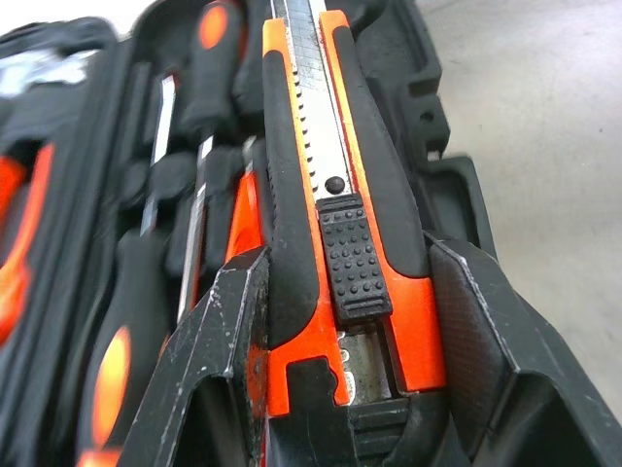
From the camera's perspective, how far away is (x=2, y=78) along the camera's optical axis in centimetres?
20.9

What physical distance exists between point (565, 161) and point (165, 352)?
0.145 metres

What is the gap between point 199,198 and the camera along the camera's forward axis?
146 mm

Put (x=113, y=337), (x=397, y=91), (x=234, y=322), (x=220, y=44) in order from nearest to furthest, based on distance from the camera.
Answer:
(x=234, y=322)
(x=113, y=337)
(x=397, y=91)
(x=220, y=44)

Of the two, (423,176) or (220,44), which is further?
(220,44)

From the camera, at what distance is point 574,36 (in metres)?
0.161

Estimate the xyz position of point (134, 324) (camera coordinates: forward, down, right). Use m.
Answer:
(0.123, 0.029, -0.057)

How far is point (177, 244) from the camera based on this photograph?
0.141m

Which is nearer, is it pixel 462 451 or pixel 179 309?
pixel 462 451

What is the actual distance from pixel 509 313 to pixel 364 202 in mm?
46

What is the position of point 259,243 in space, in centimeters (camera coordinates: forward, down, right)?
(12.9, 0.3, -1.7)

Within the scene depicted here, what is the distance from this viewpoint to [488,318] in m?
0.063

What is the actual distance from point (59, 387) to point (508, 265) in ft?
0.489

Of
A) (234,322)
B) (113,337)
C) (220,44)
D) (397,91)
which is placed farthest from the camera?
(220,44)

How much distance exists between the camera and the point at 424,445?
7.6 centimetres

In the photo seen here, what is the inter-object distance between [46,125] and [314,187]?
159mm

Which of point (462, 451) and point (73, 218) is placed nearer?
point (462, 451)

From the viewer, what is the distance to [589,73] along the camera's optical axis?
15.1 cm

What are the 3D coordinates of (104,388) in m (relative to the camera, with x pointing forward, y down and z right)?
(0.112, 0.046, -0.061)

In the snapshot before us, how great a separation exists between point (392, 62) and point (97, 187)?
0.128 meters

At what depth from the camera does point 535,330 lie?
0.204ft

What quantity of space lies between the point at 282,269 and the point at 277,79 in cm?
6.7

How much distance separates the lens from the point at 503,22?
0.571ft
